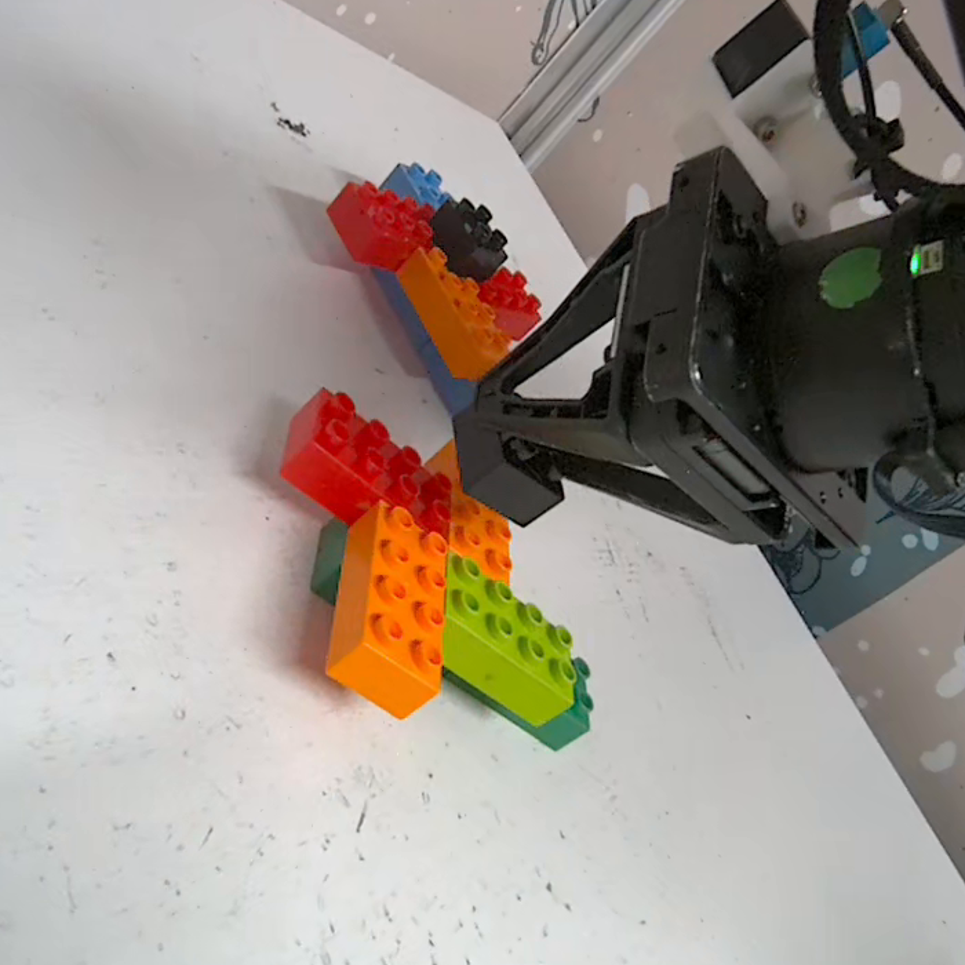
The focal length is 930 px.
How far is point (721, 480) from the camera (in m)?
0.249
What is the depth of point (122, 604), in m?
0.274
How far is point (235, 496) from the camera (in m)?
0.334
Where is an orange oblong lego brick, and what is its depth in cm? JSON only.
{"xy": [390, 615], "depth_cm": 29.0}
